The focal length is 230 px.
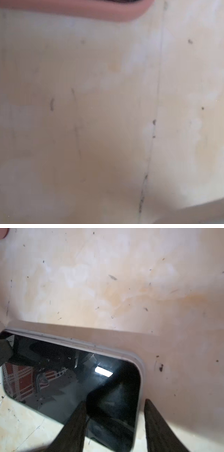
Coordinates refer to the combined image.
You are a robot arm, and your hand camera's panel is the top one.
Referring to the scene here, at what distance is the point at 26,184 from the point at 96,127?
0.028 meters

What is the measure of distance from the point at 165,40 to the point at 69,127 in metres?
0.047

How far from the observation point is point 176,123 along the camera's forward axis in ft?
0.309

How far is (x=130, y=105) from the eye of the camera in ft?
0.302

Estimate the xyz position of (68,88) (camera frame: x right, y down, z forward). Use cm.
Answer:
(-1.3, -0.7, 9.0)

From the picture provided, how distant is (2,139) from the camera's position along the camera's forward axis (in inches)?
3.44

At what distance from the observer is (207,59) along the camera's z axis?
0.097m

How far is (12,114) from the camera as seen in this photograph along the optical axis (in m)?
0.088

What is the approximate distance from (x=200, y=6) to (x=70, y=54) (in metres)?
0.055

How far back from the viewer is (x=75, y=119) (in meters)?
0.090

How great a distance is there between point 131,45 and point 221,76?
0.131 ft

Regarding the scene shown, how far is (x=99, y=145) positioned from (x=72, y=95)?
19 millimetres

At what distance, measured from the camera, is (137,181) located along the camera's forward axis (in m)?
0.091

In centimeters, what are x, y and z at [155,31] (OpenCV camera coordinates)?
(1.7, -2.9, 9.4)

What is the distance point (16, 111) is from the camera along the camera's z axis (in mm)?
88

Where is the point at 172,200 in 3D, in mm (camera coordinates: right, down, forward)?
(25, 34, 93)

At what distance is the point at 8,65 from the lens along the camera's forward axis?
8.9 cm

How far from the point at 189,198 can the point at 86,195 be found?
42 millimetres
